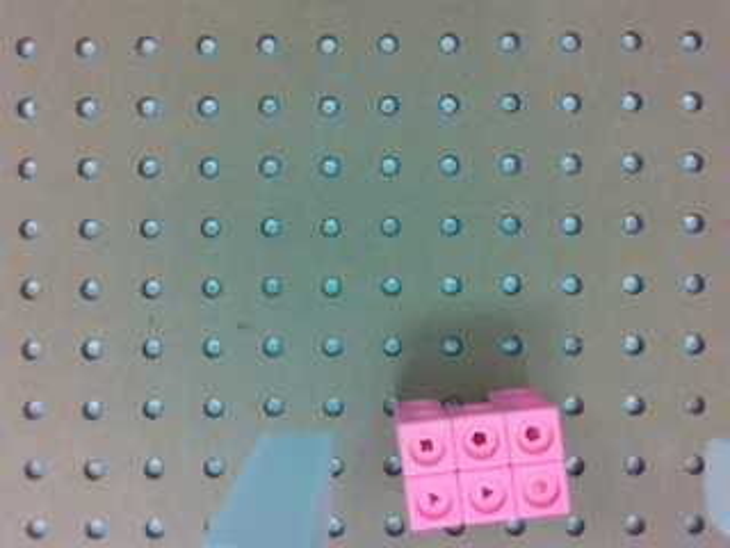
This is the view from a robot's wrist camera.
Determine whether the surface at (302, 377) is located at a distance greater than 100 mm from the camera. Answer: yep
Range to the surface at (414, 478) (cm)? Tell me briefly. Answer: The surface at (414, 478) appears at a camera distance of 26.0 cm.
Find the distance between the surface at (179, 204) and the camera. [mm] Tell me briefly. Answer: The surface at (179, 204) has a depth from the camera of 298 mm.
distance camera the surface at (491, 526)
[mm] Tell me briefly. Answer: The distance from the camera to the surface at (491, 526) is 298 mm.
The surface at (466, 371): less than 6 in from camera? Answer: nope
